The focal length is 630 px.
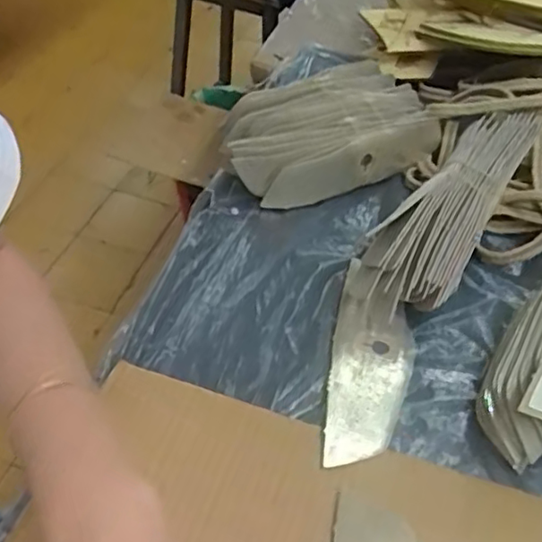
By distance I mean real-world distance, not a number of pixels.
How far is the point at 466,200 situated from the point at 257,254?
159 millimetres

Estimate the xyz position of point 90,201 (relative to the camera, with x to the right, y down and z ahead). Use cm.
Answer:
(-51.7, -19.8, 180.3)

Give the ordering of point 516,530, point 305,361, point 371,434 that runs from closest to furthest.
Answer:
point 516,530 → point 371,434 → point 305,361

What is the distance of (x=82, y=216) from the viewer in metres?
1.808

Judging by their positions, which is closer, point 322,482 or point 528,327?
point 322,482

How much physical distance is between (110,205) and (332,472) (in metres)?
1.422

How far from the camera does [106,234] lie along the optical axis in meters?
1.631

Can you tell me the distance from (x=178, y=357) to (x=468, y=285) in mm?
224

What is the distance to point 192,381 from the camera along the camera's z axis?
1.318 feet

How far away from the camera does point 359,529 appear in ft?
1.097

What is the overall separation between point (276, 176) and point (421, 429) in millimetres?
224

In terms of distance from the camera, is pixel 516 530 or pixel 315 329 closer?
pixel 516 530

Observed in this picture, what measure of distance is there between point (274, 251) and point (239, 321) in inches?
3.04

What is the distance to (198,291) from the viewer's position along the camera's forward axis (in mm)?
459

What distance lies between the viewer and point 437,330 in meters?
0.444

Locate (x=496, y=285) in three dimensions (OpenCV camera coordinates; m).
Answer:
(0.170, 0.011, 0.475)

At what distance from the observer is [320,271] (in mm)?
473

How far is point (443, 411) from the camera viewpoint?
394mm

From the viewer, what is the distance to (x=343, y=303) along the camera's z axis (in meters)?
0.444

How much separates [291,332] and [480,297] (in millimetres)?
145

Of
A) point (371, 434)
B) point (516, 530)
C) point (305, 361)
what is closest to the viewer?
point (516, 530)

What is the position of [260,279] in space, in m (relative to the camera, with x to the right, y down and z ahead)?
(-0.008, 0.006, 0.468)
